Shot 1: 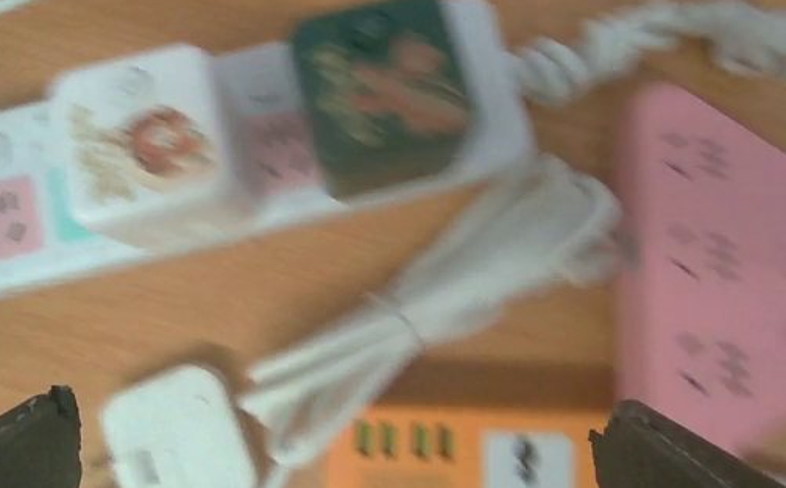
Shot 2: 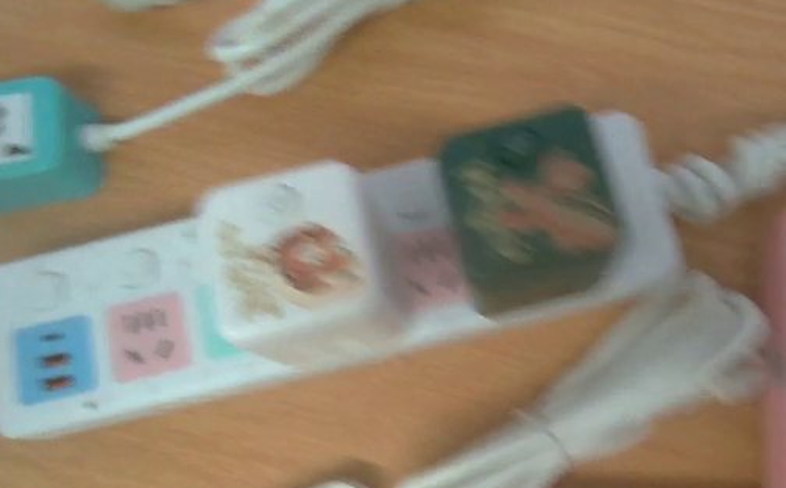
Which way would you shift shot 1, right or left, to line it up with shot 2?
Right
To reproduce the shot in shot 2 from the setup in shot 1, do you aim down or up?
Up
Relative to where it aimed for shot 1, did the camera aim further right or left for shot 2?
Left
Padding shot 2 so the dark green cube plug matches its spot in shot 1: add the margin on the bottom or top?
Bottom
